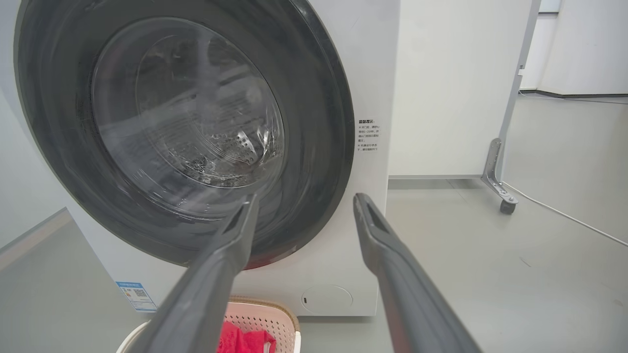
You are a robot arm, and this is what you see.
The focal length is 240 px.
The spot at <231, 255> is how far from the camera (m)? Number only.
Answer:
0.083
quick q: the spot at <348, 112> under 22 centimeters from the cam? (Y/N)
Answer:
N.
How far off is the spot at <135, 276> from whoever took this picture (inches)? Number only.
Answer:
20.7
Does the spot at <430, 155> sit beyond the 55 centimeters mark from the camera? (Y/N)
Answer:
Y.
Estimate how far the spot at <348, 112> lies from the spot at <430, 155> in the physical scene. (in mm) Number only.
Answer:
815
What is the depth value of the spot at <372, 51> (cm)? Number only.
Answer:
30.7
